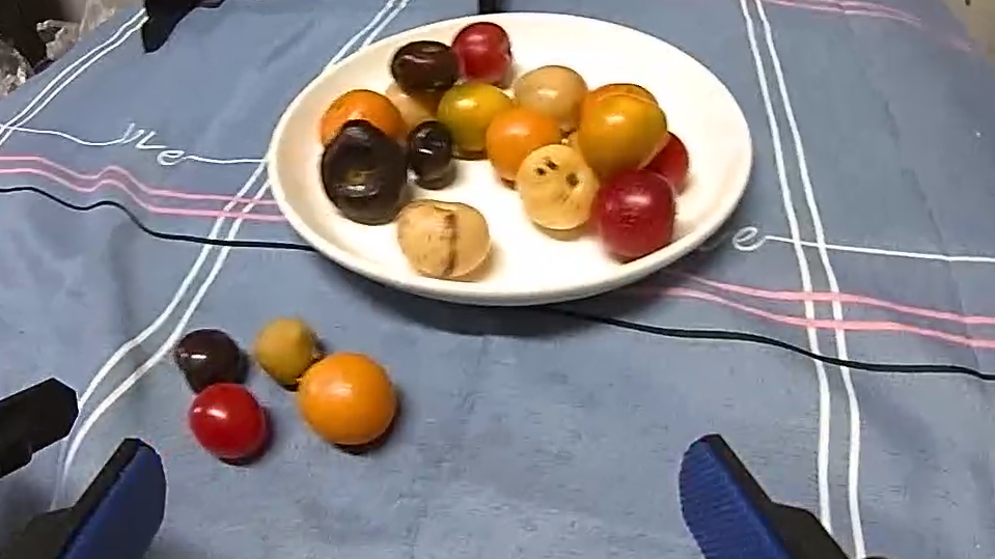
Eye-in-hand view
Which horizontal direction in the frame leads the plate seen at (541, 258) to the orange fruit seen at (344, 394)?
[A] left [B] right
A
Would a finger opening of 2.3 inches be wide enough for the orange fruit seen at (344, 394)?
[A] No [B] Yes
B
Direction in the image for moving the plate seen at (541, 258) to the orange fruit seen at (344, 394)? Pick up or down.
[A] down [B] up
A
